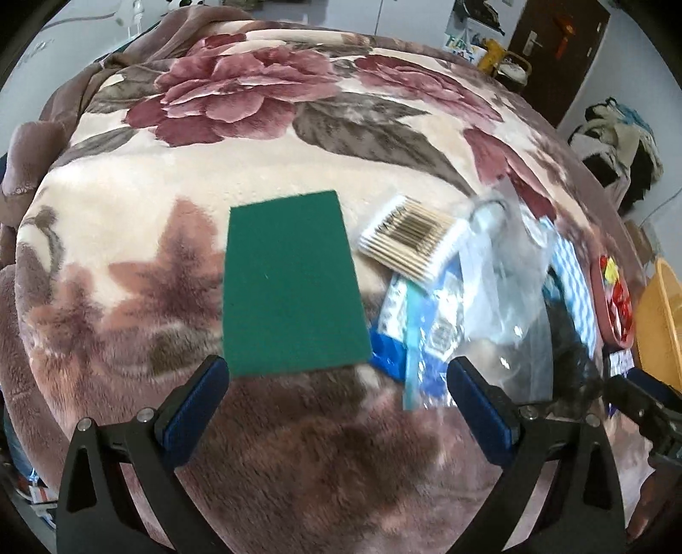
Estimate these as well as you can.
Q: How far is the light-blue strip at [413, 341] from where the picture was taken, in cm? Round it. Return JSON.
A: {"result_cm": 18}
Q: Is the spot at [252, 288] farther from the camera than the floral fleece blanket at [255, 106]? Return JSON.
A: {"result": false}
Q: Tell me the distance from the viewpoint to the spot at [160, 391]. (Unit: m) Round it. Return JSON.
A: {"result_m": 0.13}
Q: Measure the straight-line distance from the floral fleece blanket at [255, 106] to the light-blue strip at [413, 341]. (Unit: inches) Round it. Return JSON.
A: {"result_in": 18}
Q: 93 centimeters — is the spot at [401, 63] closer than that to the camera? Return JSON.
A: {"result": true}
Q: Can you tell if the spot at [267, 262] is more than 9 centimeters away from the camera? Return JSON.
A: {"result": true}
